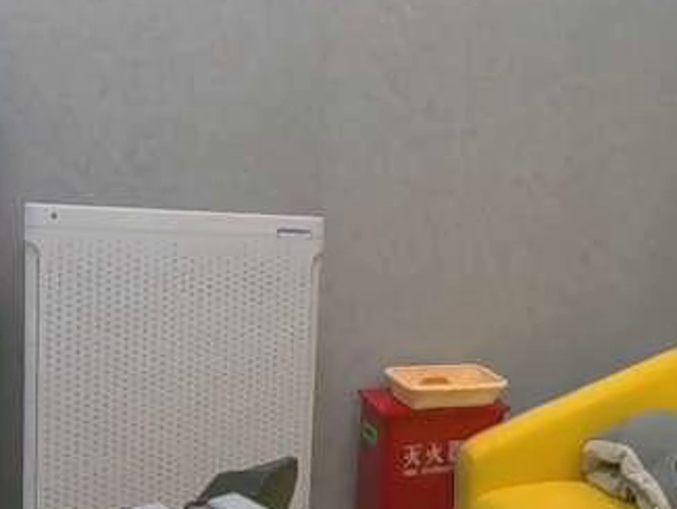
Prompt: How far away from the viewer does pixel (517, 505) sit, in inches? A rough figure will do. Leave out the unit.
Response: 75

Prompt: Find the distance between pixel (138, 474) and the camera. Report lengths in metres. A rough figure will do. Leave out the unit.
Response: 1.68

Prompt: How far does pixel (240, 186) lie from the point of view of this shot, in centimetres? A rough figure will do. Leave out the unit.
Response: 209

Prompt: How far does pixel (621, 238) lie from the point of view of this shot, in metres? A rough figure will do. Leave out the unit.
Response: 2.42

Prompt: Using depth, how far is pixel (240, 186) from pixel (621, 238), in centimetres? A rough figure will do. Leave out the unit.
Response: 115

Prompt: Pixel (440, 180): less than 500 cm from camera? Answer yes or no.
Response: yes

